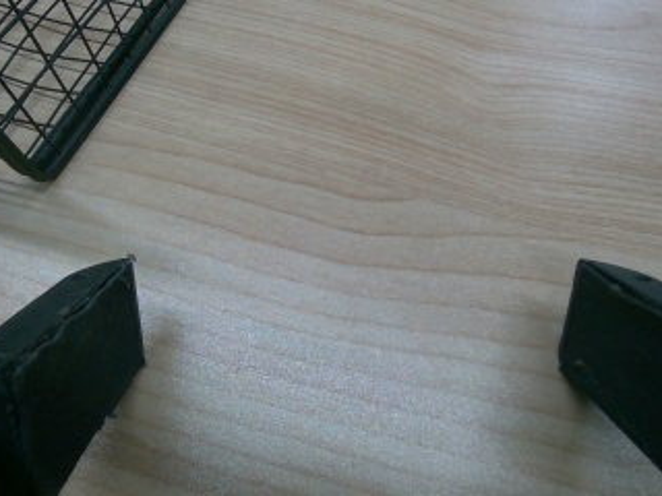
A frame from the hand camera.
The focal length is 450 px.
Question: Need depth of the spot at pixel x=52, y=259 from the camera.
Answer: About 105 mm.

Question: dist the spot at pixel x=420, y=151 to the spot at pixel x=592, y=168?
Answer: About 46 mm.

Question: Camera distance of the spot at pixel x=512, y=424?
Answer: About 92 mm.

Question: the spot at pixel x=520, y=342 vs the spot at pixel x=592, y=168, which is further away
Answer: The spot at pixel x=592, y=168.

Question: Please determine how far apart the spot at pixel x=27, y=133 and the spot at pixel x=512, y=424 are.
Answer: About 142 mm.

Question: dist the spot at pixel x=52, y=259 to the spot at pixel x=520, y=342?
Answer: About 110 mm.

